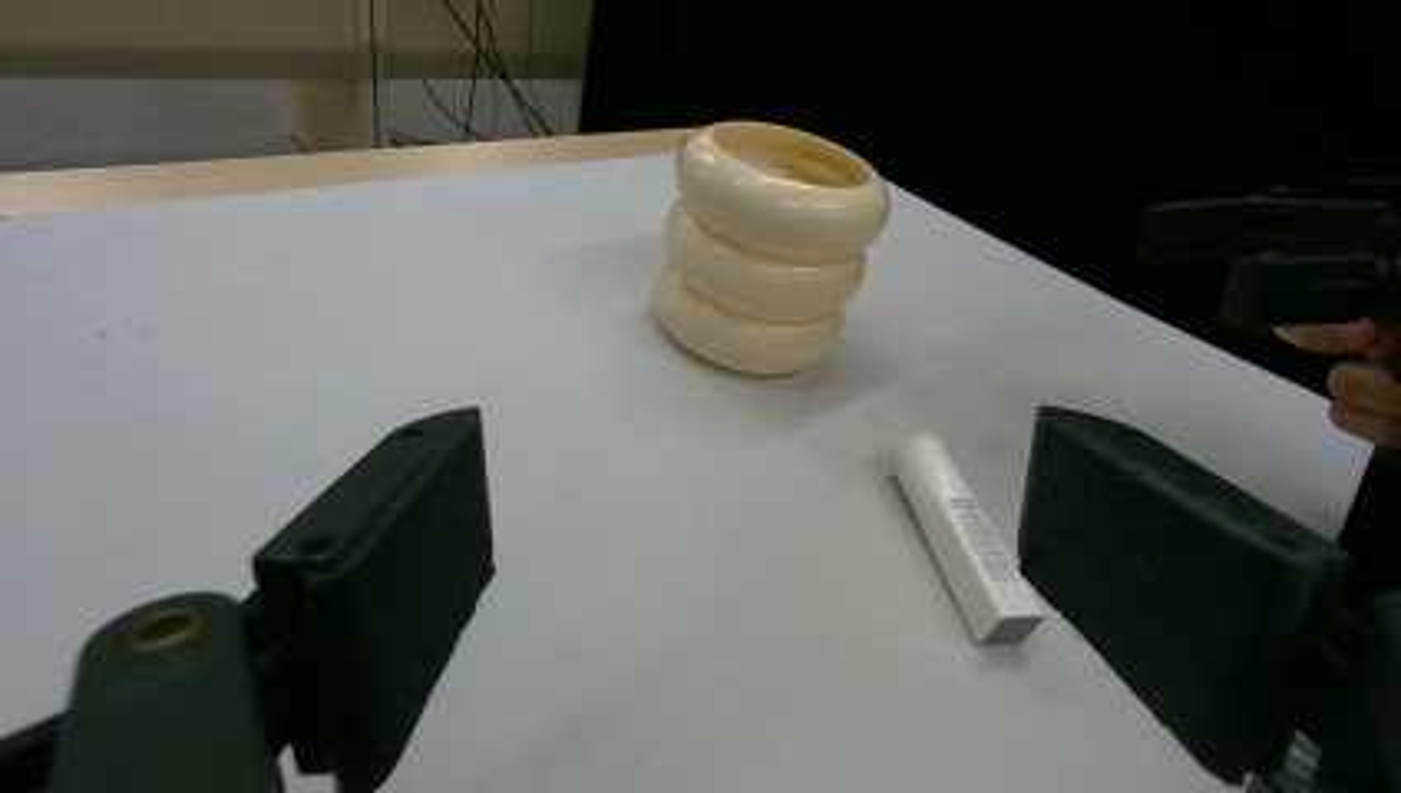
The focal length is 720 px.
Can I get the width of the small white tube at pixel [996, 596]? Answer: about 0.024 meters
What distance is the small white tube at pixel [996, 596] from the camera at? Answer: about 0.251 meters
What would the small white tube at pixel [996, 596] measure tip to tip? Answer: about 0.090 meters
